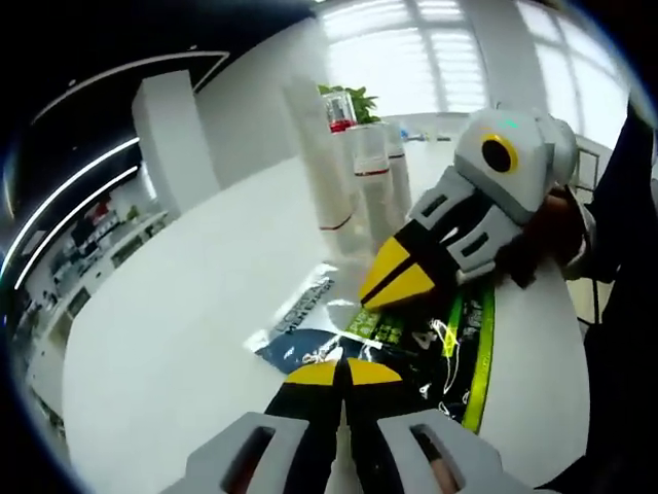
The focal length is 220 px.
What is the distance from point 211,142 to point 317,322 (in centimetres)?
387.1

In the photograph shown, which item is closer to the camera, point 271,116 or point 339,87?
point 339,87

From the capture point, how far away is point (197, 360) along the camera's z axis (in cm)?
14.7

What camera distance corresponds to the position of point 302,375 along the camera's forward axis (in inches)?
3.49

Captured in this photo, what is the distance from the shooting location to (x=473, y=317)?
0.123m

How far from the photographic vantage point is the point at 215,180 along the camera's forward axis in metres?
2.350

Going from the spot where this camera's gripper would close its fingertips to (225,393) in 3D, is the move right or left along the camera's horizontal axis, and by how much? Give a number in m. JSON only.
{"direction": "left", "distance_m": 0.079}

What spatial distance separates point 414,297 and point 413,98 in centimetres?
237.5

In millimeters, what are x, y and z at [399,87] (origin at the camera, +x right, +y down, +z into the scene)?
(615, -1761, 1651)

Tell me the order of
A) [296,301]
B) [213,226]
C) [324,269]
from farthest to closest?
[213,226] > [324,269] > [296,301]

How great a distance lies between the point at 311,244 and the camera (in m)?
0.266

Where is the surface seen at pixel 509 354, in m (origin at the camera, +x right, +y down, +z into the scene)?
(0.108, 0.059, 0.097)

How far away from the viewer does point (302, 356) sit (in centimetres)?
13.2

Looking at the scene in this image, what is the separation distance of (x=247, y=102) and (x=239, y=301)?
3.287 m

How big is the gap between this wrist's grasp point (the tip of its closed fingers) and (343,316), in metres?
0.031

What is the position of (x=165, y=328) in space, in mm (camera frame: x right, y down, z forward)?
(-208, 81, 189)

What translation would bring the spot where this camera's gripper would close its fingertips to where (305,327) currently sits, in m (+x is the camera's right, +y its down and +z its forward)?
(-0.022, -0.002, 0.027)

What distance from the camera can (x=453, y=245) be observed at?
0.444ft

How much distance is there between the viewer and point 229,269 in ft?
0.868

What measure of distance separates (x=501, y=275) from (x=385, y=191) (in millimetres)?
125

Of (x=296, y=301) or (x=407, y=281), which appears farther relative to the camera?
(x=296, y=301)

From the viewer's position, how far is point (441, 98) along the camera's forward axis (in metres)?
1.550

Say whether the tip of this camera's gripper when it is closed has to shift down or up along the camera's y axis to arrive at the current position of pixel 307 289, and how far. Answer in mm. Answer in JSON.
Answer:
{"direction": "up", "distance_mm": 24}

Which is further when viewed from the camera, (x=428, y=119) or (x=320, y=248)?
(x=428, y=119)

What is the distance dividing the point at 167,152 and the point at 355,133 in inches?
108.33

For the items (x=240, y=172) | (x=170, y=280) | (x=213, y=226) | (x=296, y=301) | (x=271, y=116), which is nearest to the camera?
(x=296, y=301)

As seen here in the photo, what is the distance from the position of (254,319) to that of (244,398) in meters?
0.076
